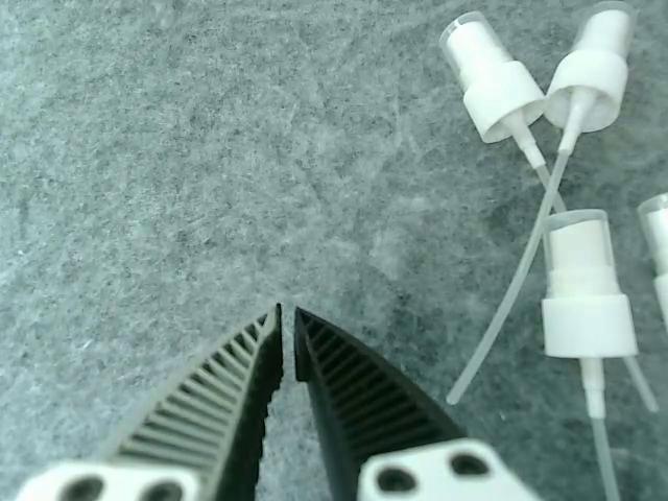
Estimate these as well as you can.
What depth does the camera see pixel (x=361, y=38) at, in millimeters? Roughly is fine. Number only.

194

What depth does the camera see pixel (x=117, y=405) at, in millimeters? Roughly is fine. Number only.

159

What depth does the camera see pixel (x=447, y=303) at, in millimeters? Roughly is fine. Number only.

157

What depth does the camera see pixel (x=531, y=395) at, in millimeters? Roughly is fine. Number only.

146

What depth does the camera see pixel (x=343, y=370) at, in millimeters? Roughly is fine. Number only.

104

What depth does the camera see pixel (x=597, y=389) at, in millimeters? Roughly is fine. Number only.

143

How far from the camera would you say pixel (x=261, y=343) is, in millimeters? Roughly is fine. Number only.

111

